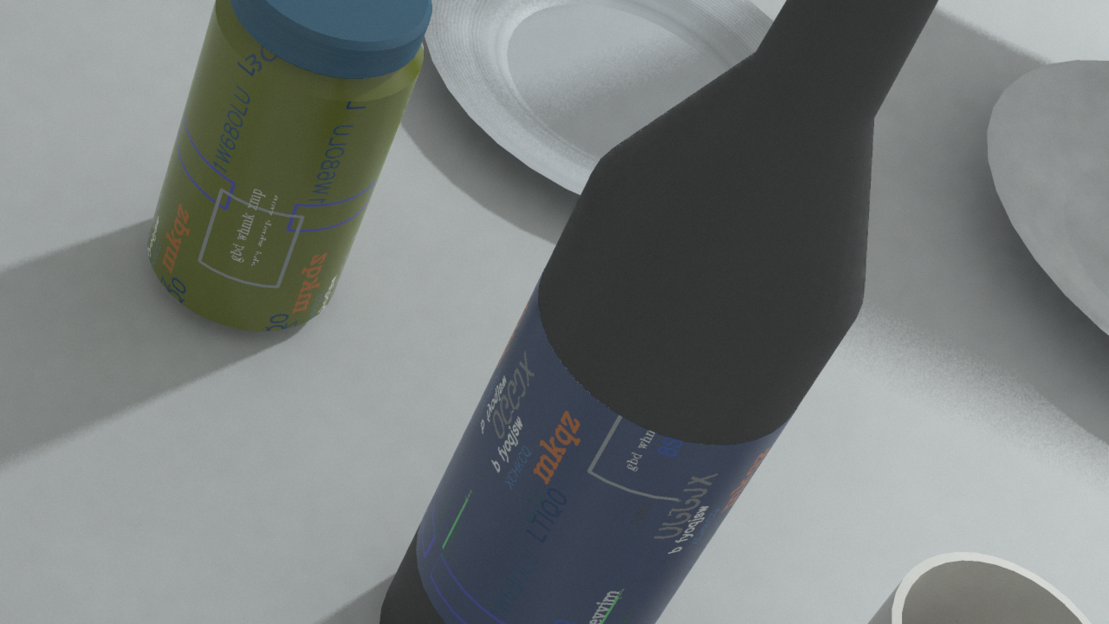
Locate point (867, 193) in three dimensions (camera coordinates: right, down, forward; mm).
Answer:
(75, -28, 477)

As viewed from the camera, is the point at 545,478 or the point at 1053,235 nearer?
the point at 545,478

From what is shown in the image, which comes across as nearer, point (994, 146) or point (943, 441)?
point (943, 441)

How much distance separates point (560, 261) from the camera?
502 millimetres

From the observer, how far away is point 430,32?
2.628 feet

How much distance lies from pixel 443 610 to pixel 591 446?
3.69 inches

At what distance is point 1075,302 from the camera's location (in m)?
0.810

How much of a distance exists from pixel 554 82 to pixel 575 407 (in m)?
0.343

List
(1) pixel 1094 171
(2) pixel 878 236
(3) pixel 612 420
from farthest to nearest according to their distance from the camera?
1. (1) pixel 1094 171
2. (2) pixel 878 236
3. (3) pixel 612 420

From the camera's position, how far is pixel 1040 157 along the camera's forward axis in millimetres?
899

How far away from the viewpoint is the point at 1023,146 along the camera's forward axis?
0.892m

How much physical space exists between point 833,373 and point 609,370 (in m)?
0.293

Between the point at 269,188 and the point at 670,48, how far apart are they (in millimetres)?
293

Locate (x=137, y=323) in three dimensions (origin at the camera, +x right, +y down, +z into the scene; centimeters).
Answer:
(-14.0, 0.4, 66.4)

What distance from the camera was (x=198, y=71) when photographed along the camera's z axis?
2.051ft

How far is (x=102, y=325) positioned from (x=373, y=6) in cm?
14.6

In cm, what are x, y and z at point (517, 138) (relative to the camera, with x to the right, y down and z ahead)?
(-1.4, -6.8, 77.8)

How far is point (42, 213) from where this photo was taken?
68.3cm

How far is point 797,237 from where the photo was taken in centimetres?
46.5

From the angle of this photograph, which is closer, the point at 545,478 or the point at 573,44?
the point at 545,478

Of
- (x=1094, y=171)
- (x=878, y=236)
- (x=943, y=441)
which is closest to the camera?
(x=943, y=441)

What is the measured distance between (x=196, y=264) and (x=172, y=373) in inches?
1.44

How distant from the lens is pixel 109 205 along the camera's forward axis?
69.6 cm
